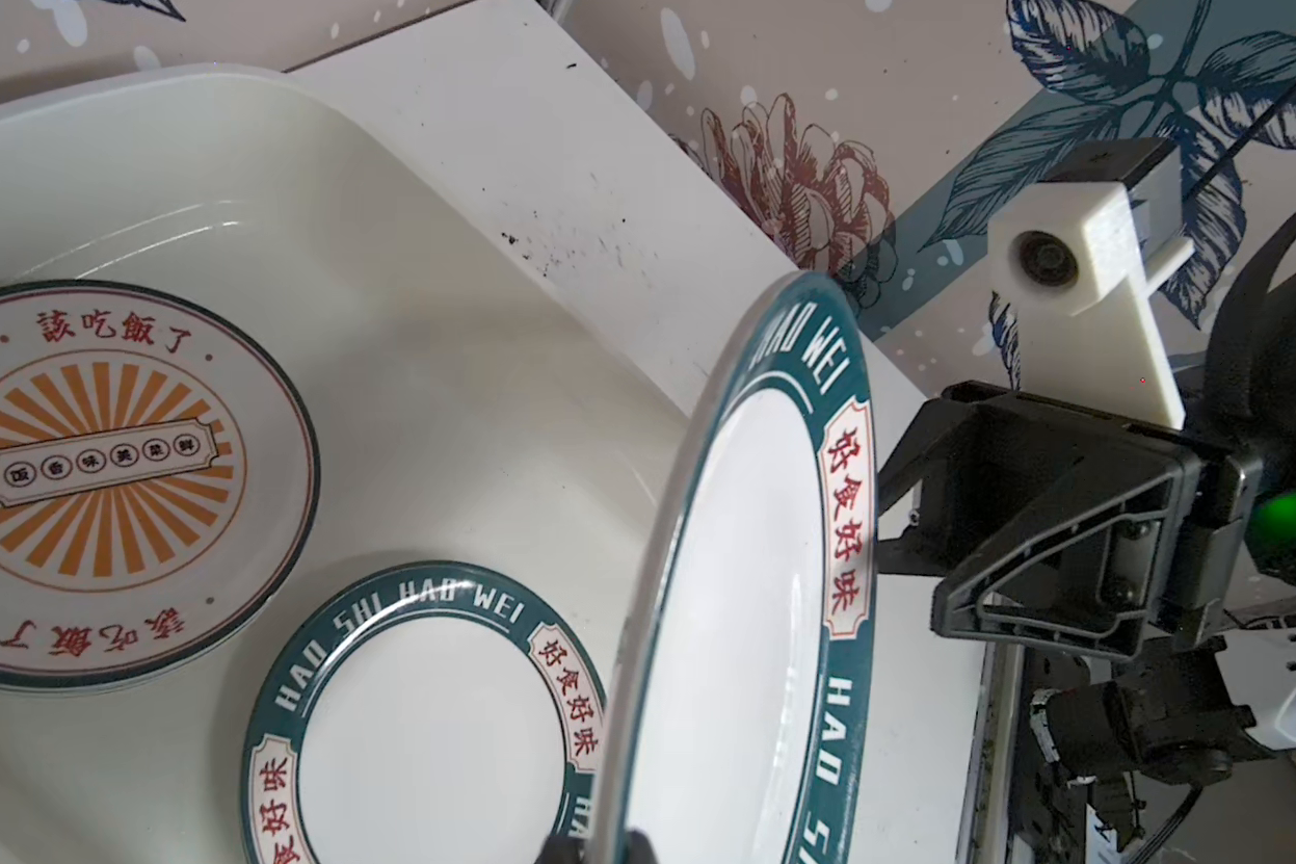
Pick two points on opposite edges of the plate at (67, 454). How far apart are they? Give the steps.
Real size ≈ 17.7 cm
Edge pixels: (62, 281), (62, 688)
Size in pixels = 688 − 281 = 407 px
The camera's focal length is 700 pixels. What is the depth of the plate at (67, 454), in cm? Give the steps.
Depth = focal length × real size / size in pixels = 700 × 17.7 / 407 = 30.4 cm
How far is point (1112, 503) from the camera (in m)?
0.21
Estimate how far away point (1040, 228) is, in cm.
21.1
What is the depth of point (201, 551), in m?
0.33
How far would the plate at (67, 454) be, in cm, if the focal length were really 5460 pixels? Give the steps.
Depth = focal length × real size / size in pixels = 5460 × 17.7 / 407 = 237.4 cm
